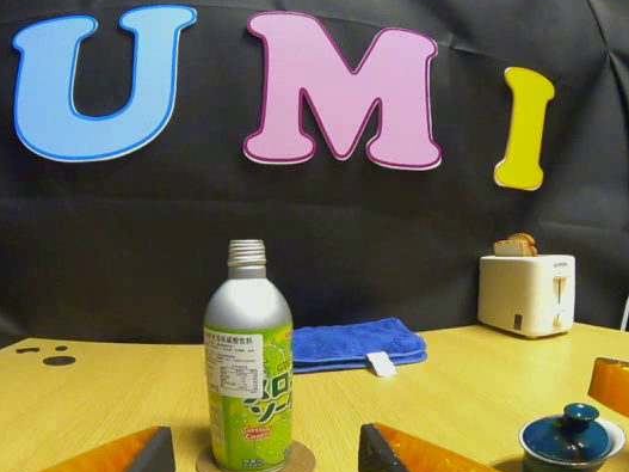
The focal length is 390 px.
(1) Give the depth of the surface at 284,142 relative to the camera. Reply in plain English.
Solution: Along the camera's viewing axis, the surface at 284,142 is 581 mm out.
(2) Looking at this photo, what's the depth of the surface at 63,275? Reply in plain English.
Solution: The surface at 63,275 sits 537 mm from the camera.
(3) Between the surface at 549,281 and the surface at 294,1, how far is it? Reply in plain English.
Solution: The segment joining the surface at 294,1 and the surface at 549,281 has a length of 708 mm.
(4) I want the depth gap: how far behind the surface at 294,1 is the surface at 550,196? Reply in plain English.
Solution: The depth gap between the surface at 294,1 and the farther surface at 550,196 is 168 mm.
(5) From the surface at 63,275, how far is the surface at 550,196? Reply in plain English.
Solution: A string stretched from the surface at 63,275 to the surface at 550,196 would measure 977 mm.
(6) I want the depth gap: how far behind the surface at 81,379 is the surface at 549,281? Reply in plain English.
Solution: The additional distance from the camera to the surface at 549,281, beyond the surface at 81,379, is 176 mm.
